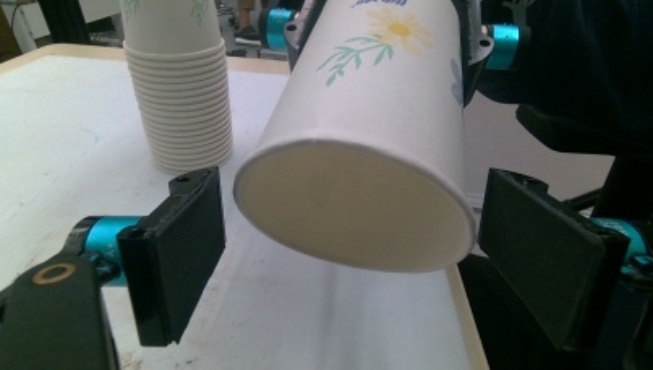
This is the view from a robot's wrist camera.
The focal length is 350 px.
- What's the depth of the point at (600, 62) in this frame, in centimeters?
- The point at (600, 62) lies at roughly 23.4 centimeters from the camera.
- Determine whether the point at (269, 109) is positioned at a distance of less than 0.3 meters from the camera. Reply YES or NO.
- NO
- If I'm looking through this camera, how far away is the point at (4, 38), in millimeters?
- The z-distance from the camera to the point at (4, 38) is 1769 millimeters.
